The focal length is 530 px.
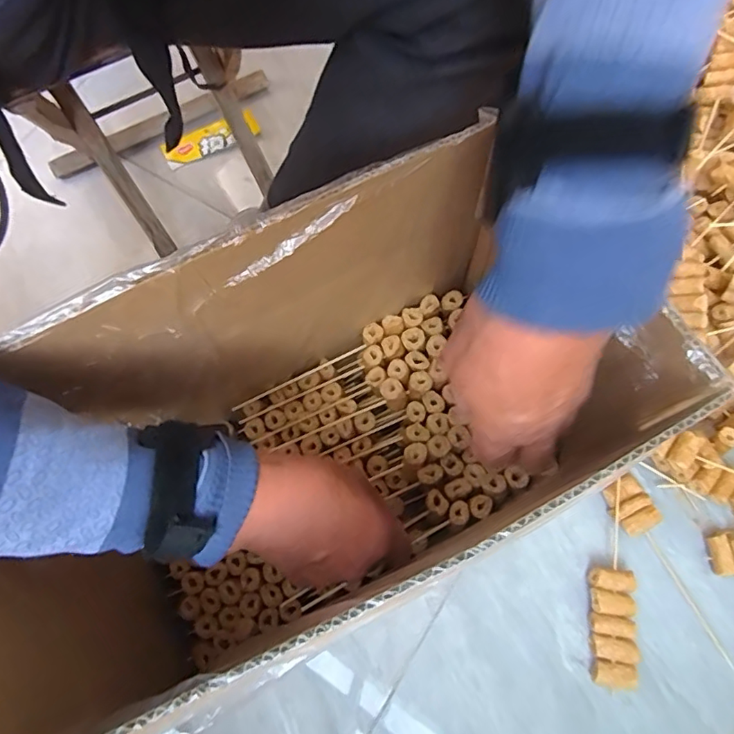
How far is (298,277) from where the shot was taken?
346mm

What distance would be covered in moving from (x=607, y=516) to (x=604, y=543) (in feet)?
0.09

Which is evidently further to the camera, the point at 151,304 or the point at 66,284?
the point at 66,284

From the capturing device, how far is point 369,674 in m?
0.51

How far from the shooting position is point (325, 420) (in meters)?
0.47

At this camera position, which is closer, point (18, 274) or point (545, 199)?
point (545, 199)

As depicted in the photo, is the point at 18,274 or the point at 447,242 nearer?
the point at 447,242

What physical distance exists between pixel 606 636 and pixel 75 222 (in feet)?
2.52

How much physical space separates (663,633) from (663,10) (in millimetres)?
528

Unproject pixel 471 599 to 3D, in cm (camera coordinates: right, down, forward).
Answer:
(10.3, 22.8, 52.2)

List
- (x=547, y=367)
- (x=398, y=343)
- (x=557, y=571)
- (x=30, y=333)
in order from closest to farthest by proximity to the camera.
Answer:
(x=547, y=367) → (x=30, y=333) → (x=398, y=343) → (x=557, y=571)

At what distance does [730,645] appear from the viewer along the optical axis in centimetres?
49.4

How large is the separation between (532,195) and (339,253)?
0.533 feet

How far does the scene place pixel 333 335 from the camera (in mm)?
451

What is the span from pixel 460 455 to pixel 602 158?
0.29 m

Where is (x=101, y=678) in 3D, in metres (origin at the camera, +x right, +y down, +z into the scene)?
(-0.169, 0.198, 0.338)

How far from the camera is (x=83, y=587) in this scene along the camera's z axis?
366 millimetres

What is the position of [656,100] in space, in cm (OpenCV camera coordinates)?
(10.0, -9.3, 18.5)

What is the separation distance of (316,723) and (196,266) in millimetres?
433

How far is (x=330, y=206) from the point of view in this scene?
302 millimetres

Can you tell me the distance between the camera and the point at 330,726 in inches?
19.20

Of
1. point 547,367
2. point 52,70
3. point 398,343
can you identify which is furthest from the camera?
point 398,343

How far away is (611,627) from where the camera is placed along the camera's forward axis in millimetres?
491
